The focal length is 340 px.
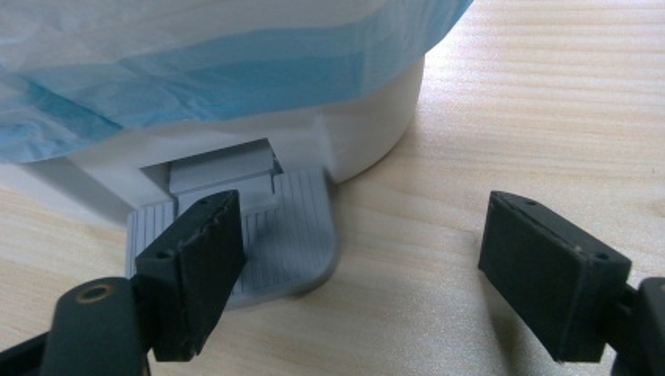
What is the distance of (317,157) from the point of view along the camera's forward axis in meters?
0.102

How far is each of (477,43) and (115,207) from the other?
166 mm

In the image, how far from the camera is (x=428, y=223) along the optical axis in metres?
0.117

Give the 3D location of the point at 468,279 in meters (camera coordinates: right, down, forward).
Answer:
(0.042, 0.029, 0.105)

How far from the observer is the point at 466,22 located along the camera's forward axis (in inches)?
6.74

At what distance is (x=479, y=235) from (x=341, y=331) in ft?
0.178

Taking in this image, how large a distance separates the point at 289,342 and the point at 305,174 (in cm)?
5.1

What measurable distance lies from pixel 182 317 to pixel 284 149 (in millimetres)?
51

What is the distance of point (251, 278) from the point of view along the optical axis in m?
0.094

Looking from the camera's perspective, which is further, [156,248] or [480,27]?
[480,27]

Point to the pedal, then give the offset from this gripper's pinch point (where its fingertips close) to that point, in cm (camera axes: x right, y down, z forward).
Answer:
(259,235), offset (-3.0, 0.7, -1.3)

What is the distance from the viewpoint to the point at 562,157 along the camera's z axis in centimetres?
12.3

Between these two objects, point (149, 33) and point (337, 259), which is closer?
point (149, 33)

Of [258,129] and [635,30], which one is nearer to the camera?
[258,129]

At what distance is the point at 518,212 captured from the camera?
0.077 m

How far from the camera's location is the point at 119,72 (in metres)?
0.071

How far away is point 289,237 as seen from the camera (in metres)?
0.098

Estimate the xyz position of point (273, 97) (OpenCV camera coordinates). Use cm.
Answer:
(-1.5, -2.2, 8.5)
